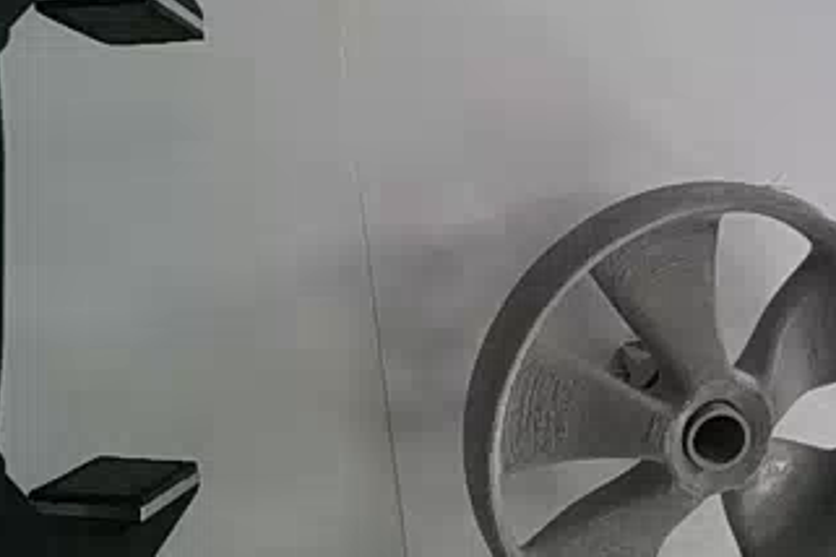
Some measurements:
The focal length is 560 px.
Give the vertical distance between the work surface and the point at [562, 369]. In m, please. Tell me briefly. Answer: Its height is 0.105 m.
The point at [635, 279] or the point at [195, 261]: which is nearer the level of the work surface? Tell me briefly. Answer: It's the point at [195, 261].
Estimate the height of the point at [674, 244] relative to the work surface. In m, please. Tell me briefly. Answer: Its height is 0.088 m.
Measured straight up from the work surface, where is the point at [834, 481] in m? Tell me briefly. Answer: It's 0.074 m up.
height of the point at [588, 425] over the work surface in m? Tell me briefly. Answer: It's 0.108 m up.
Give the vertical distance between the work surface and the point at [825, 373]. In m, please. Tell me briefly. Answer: Its height is 0.068 m.
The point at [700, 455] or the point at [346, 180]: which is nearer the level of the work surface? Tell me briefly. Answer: The point at [346, 180] is lower.
